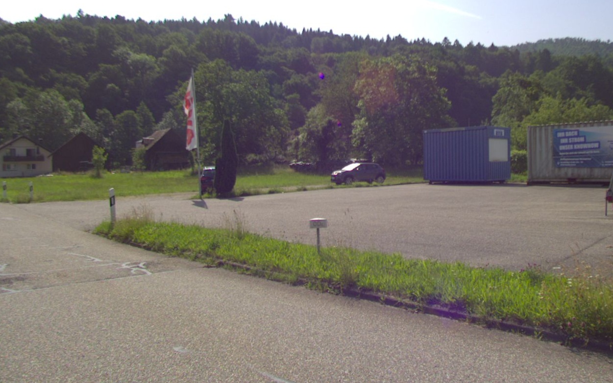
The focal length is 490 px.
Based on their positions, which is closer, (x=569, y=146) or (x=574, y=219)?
(x=574, y=219)

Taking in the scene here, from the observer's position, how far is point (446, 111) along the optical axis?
53691 millimetres

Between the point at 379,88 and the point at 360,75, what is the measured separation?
13727mm

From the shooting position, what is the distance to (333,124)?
5625cm

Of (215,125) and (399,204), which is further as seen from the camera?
(215,125)

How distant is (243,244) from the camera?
30.7ft

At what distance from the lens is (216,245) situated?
935cm

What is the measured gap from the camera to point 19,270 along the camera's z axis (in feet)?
29.3

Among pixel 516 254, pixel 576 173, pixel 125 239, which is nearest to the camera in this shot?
pixel 516 254

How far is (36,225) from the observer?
56.6ft

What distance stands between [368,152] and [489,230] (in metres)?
45.4

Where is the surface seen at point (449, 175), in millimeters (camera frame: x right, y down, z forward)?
(7691, -852, 25594)

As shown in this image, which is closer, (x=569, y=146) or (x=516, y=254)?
(x=516, y=254)

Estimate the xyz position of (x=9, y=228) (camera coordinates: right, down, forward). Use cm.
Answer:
(-897, 108, 1590)

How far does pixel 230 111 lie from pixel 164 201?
4655 centimetres

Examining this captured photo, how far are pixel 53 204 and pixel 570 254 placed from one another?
81.8ft

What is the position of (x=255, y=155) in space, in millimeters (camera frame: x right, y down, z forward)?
(-7262, -5168, 72015)

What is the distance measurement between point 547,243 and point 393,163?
135 feet

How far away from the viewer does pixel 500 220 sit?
1139 cm

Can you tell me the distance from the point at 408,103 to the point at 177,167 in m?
45.5

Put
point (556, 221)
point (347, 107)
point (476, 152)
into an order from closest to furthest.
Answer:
point (556, 221), point (476, 152), point (347, 107)

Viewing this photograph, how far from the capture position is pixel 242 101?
68222 mm

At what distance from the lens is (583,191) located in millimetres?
18417
